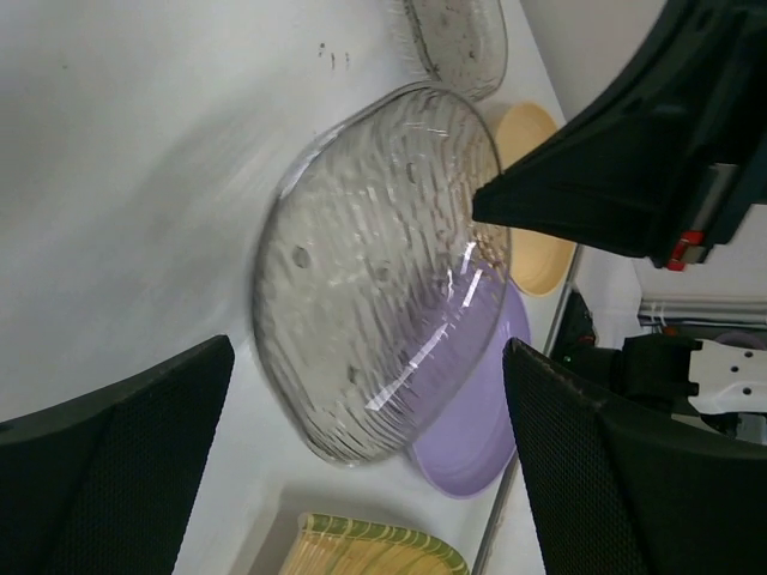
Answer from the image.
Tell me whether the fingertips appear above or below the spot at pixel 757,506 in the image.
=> In the image, the fingertips are above the spot at pixel 757,506.
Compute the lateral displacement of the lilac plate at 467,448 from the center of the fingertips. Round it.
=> 8 cm right or so.
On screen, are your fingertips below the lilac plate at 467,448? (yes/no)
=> No.
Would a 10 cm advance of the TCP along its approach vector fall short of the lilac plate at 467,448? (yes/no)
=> no
